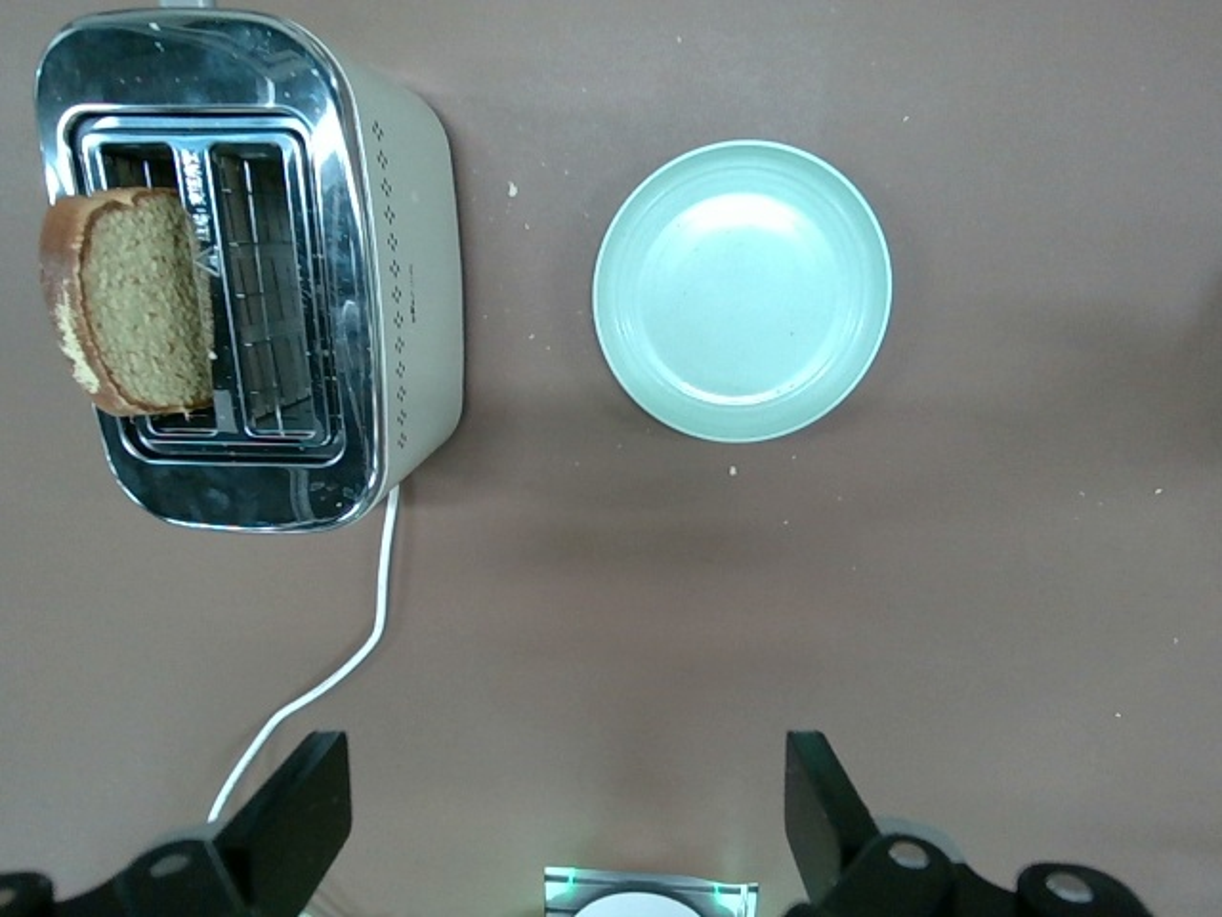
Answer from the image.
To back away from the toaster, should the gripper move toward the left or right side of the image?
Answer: right
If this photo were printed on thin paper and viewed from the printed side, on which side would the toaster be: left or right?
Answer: left
